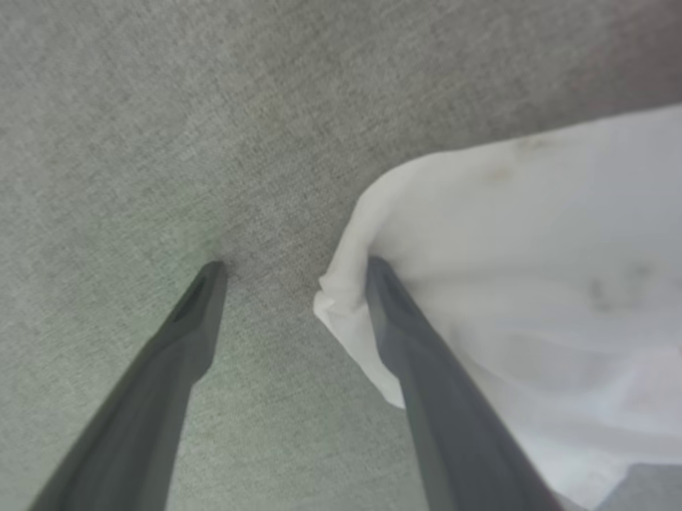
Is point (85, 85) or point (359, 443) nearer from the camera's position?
point (85, 85)

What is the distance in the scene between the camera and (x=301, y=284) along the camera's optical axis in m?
0.103

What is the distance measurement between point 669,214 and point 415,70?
7.0 centimetres

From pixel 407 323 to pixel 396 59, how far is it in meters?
0.063

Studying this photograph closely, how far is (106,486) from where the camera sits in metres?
0.051

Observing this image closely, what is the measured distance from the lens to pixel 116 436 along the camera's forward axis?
55 millimetres

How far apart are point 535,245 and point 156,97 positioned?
0.356 ft

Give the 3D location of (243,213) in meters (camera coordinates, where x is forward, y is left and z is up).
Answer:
(0.097, 0.028, 0.012)

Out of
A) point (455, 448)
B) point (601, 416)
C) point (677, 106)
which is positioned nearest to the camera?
point (455, 448)

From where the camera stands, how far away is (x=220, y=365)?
11.6cm

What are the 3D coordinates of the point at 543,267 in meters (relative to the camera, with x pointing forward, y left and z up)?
(0.094, -0.053, -0.003)

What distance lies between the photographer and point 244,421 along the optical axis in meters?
0.123

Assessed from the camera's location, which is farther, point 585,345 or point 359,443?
point 359,443

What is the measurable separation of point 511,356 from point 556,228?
3.8cm

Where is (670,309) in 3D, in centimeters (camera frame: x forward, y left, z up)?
(9.2, -8.4, -1.4)

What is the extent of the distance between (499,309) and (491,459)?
5.0 centimetres

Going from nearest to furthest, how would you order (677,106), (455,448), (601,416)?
(455,448) → (677,106) → (601,416)

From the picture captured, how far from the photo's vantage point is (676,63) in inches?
3.10

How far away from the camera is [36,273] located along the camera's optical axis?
0.364ft

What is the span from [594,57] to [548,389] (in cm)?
8.7

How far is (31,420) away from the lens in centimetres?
13.6

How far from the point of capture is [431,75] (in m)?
0.083

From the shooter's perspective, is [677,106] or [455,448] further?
[677,106]
